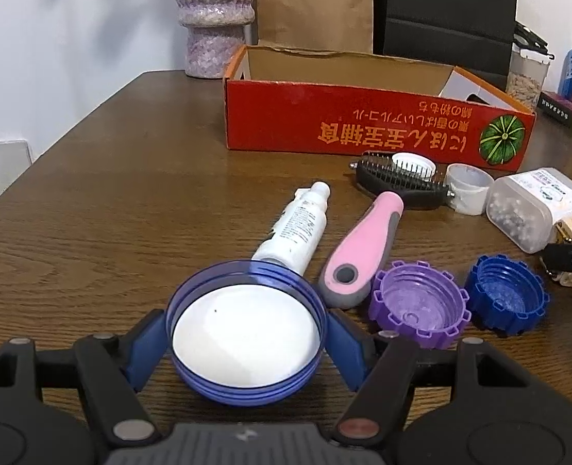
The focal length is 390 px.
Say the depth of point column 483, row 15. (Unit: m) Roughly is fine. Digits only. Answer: 0.53
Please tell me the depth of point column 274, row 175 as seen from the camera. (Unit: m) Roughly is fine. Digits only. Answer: 0.32
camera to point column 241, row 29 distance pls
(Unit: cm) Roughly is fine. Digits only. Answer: 58
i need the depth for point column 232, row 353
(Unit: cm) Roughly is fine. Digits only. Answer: 14
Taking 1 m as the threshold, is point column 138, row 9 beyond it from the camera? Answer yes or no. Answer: no
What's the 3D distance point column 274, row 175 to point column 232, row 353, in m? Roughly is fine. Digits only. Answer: 0.21
